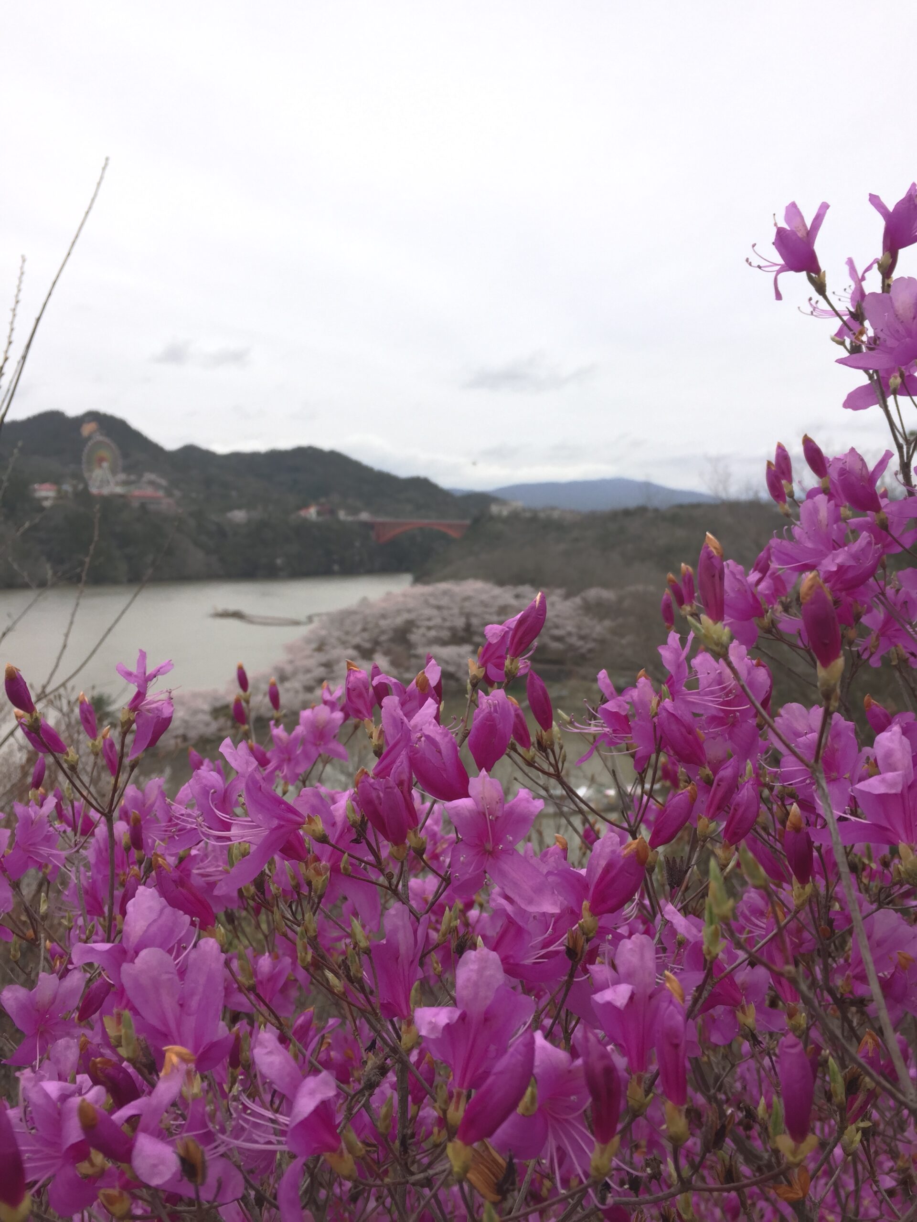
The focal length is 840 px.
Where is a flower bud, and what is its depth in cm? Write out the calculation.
Position in the image: (822, 634)
Edge pixels: (811, 572), (835, 703)
Span in pixels = √((835 − 811)² + (703 − 572)²) = 133 px
Real span ≈ 4.1 cm
Distance from the camera = focal length × real span / span in pixels = 840 × 4.1 / 133 = 25.9 cm
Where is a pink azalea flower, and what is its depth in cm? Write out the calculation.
Position in the image: (496, 845)
Edge pixels: (471, 781), (532, 911)
Span in pixels = √((532 − 471)² + (911 − 781)²) = 144 px
Real span ≈ 4.6 cm
Distance from the camera = focal length × real span / span in pixels = 840 × 4.6 / 144 = 26.8 cm
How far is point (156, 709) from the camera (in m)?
0.40
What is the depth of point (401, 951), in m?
0.27
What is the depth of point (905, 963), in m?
0.30
